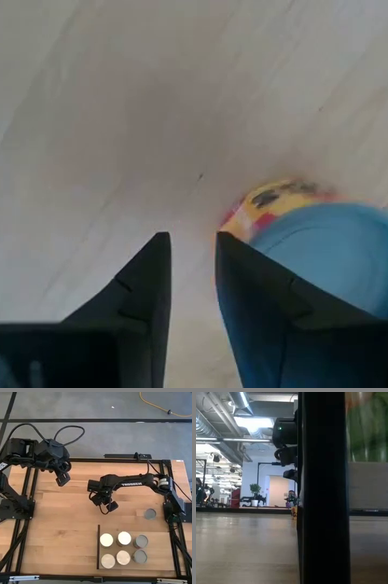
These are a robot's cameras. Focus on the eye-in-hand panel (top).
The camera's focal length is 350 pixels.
After a 1cm push forward along its pointing axis, is the end effector still shy of the red-and-yellow can seen at column 274, row 200? Answer yes or no.
yes

Determine the lateral and vertical displacement of the end effector required to align it with the red-and-yellow can seen at column 274, row 200 in the end effector's frame. Answer in centimetres. No need to be exact.
right by 3cm, up by 1cm

